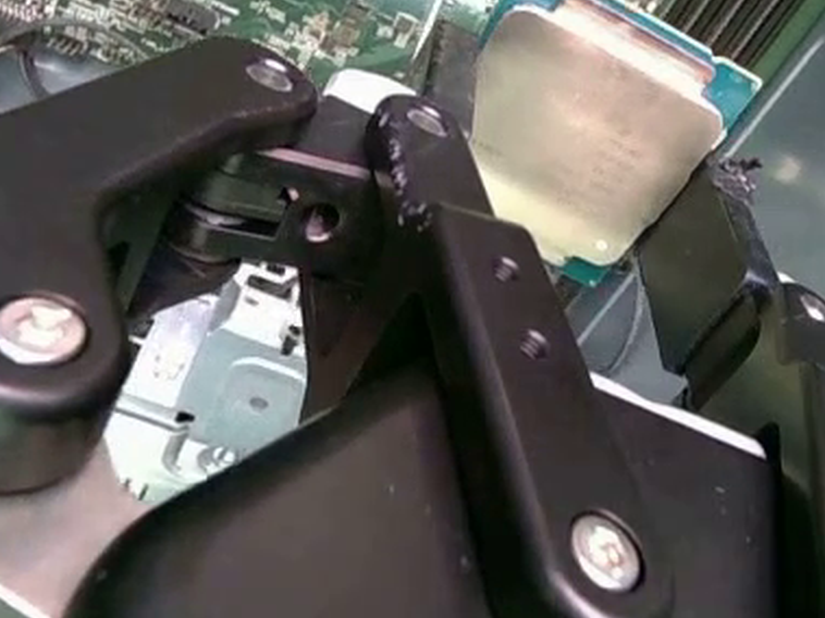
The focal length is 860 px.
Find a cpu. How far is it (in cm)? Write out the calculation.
Pixel: (599, 122)
Endpoints: (474, 60), (682, 188)
Apparent span = sqrt((682 - 474)^2 + (188 - 60)^2) = 244 px
True span ≈ 4.3 cm
Depth = focal length * true span / apparent span = 860 * 4.3 / 244 = 15.2 cm
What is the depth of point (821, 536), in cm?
7.6
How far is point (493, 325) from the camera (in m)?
0.08
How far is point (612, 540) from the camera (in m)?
0.06
